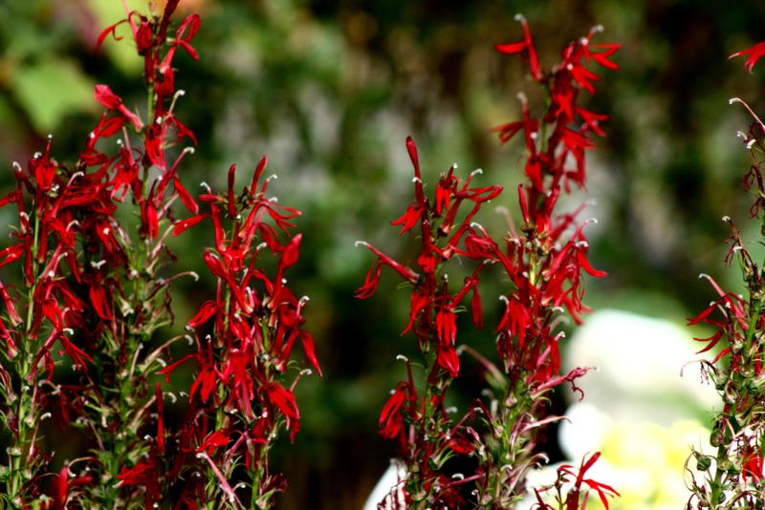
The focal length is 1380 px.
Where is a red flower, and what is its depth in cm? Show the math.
Position in the image: (116, 104)
Opposite edges: (96, 87), (142, 127)
Span in the image = √((142 - 96)² + (127 - 87)²) = 61 px
Real span ≈ 3.2 cm
Distance = focal length × real span / span in the image = 1380 × 3.2 / 61 = 72.4 cm
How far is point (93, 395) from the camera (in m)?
0.718
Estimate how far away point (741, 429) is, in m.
0.690
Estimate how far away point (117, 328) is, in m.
0.712
